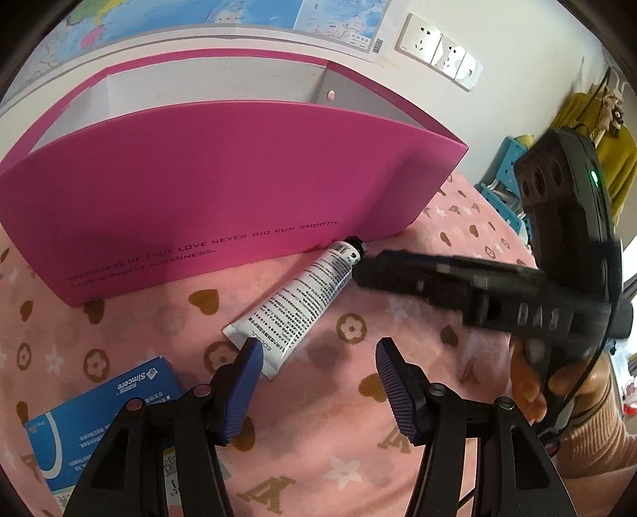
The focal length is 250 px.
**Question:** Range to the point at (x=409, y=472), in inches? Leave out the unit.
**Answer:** 3.8

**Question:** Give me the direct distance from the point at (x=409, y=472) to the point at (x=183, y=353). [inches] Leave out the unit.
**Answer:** 5.4

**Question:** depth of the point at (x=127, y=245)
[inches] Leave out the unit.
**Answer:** 3.5

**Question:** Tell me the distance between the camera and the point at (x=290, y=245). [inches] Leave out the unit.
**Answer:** 6.1

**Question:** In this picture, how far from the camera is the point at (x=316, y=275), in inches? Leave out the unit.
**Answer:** 5.6

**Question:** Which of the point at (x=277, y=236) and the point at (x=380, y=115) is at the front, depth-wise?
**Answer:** point at (x=277, y=236)

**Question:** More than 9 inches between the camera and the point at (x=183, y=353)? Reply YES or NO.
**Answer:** NO

